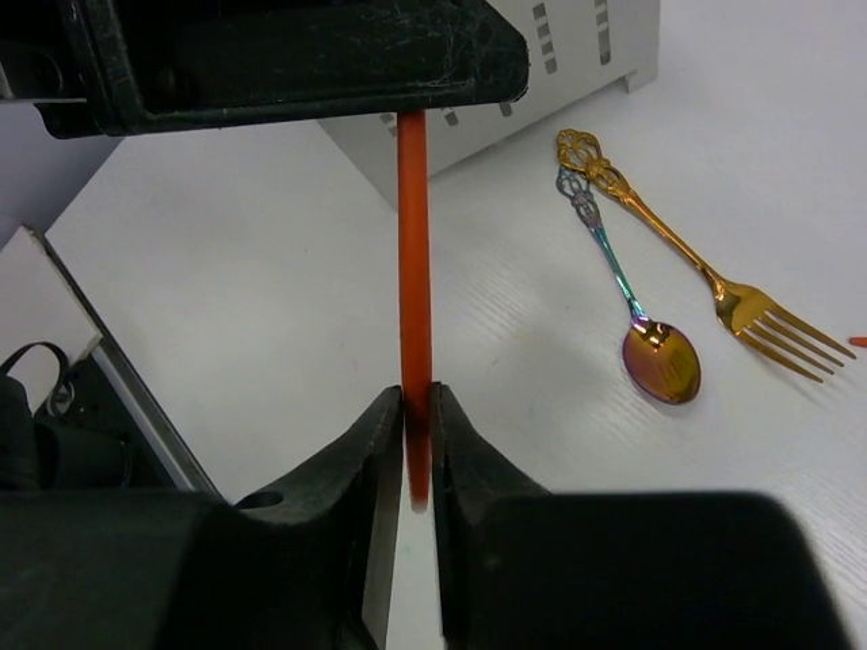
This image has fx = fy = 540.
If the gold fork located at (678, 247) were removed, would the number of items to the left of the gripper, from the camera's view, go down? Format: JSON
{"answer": "no"}
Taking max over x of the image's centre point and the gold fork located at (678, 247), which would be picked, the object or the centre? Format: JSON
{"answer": "the object"}
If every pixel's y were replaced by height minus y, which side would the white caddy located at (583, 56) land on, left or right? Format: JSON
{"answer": "right"}
